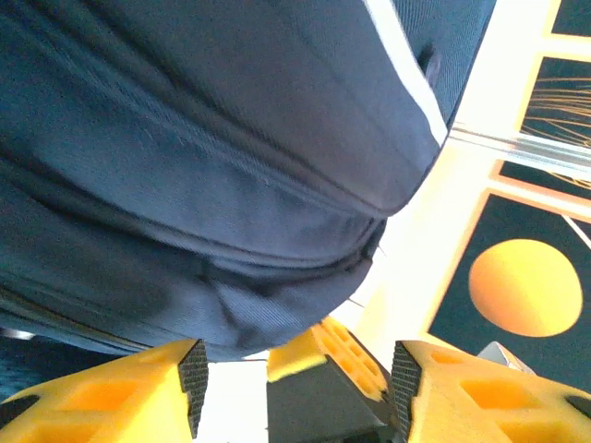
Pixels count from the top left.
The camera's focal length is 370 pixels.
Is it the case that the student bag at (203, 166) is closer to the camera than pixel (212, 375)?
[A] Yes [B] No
[A]
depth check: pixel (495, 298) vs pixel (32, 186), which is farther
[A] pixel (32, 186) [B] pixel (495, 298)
[B]
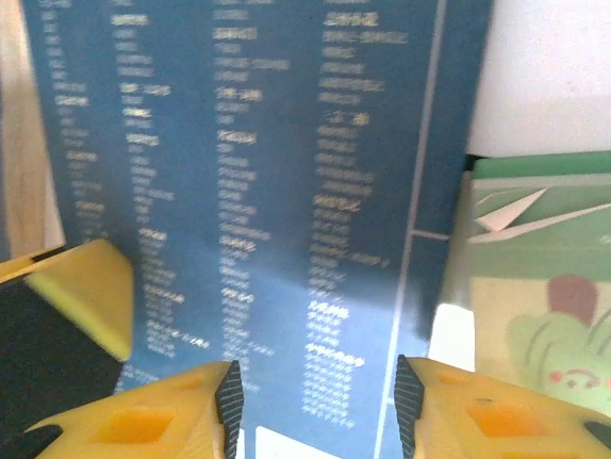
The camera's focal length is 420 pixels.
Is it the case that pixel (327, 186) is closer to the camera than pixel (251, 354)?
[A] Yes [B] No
[A]
